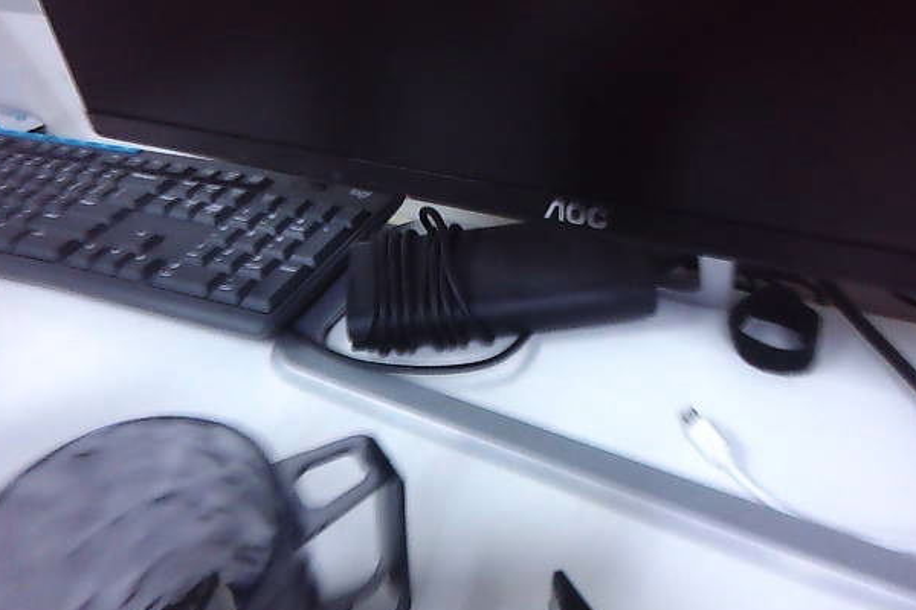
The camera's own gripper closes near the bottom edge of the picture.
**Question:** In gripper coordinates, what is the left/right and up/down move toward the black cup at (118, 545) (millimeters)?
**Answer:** 66 mm to the left, 42 mm down

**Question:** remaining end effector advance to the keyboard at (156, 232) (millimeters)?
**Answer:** approx. 302 mm

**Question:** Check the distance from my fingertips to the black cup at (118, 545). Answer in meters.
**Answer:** approx. 0.088 m

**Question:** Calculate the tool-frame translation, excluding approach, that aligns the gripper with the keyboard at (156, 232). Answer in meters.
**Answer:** 0.170 m to the left, 0.089 m down

